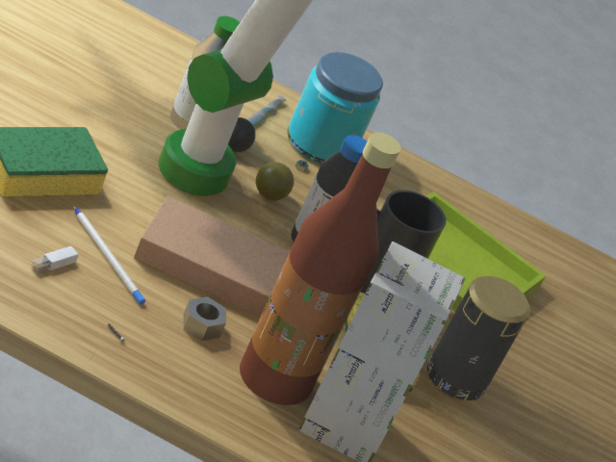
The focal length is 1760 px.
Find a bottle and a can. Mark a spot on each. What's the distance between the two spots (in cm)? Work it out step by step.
Bottle: at (319, 284), depth ≈ 162.3 cm
Can: at (477, 338), depth ≈ 175.9 cm
Gap in the image plane ≈ 16.9 cm
Depth gap = 175.9 - 162.3 = 13.6 cm
Total distance = √(gap in the image plane² + depth gap²) = √(16.9² + 13.6²) = 21.7 cm
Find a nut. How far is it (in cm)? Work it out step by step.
Position in the image: (204, 319)
Edge pixels: (184, 310), (223, 327)
Span in pixels = √((223 - 184)² + (327 - 310)²) = 43 px
Real span ≈ 4.2 cm
Depth = focal length · real span / span in pixels = 1760 · 4.2 / 43 = 171.9 cm
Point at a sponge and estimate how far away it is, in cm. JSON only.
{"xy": [49, 162], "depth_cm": 182.3}
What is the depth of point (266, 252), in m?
1.842
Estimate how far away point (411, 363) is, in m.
1.613
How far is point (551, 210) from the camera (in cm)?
387.4
